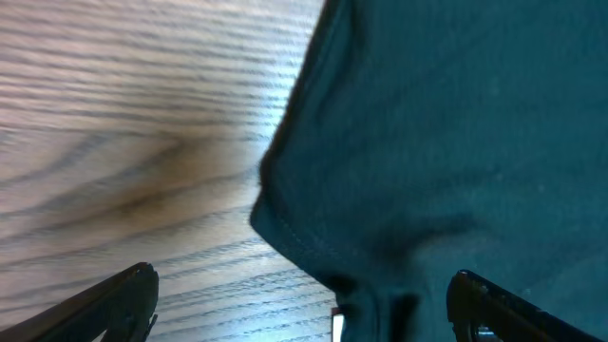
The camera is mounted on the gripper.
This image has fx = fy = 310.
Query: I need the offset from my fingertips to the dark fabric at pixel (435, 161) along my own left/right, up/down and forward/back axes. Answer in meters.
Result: 0.065 right; 0.010 up; 0.067 forward
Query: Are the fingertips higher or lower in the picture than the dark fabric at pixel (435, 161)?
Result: lower
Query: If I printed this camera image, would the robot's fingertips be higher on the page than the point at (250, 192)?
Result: no
